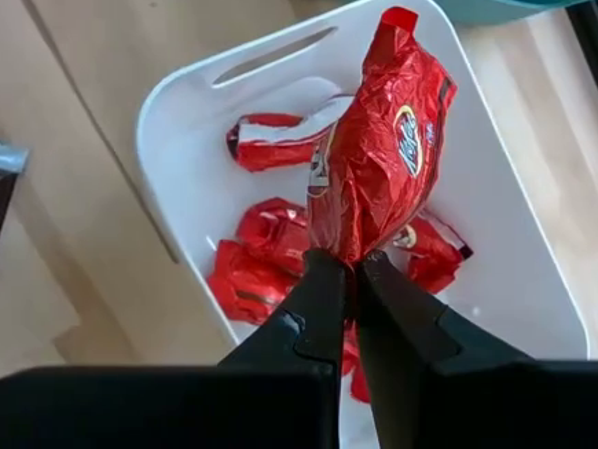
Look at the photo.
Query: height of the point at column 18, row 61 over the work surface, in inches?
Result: approx. 0.0 inches
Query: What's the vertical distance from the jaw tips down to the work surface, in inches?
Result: approx. 4.7 inches
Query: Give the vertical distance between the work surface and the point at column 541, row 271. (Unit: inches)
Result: approx. 2.9 inches
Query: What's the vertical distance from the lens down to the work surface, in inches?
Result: approx. 8.4 inches
